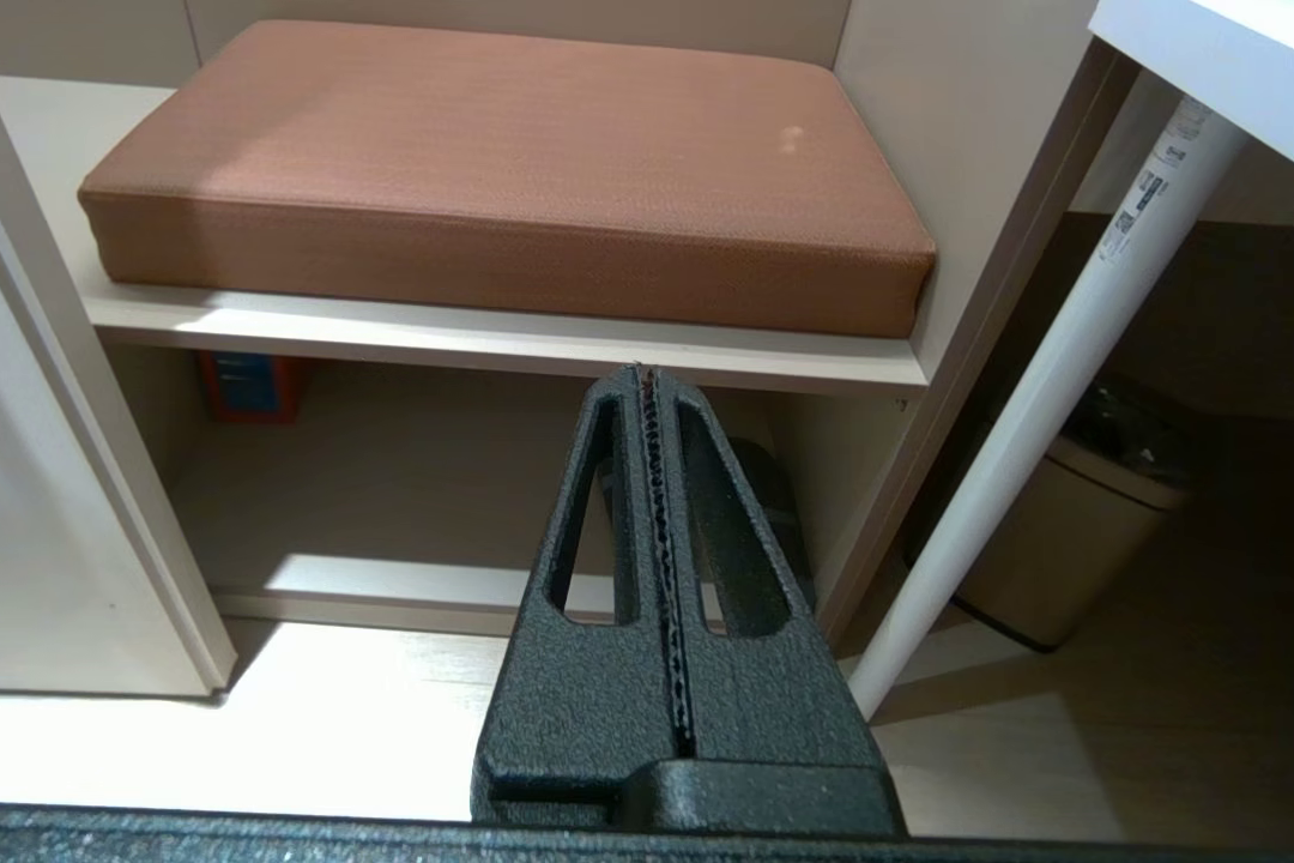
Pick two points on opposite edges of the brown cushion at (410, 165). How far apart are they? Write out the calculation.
Physical size ≈ 65.8 cm
Edge pixels: (119, 144), (907, 201)
Apparent size = √((907 − 119)² + (201 − 144)²) = 790 px
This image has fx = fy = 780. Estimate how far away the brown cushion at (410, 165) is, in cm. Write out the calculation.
Depth = focal length × physical size ÷ apparent size = 780 × 65.8 ÷ 790 = 65.0 cm
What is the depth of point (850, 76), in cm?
84.9
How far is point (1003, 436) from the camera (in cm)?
56.5
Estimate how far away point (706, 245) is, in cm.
59.9
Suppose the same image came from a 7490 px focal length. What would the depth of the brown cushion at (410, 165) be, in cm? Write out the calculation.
Depth = focal length × physical size ÷ apparent size = 7490 × 65.8 ÷ 790 = 623.9 cm
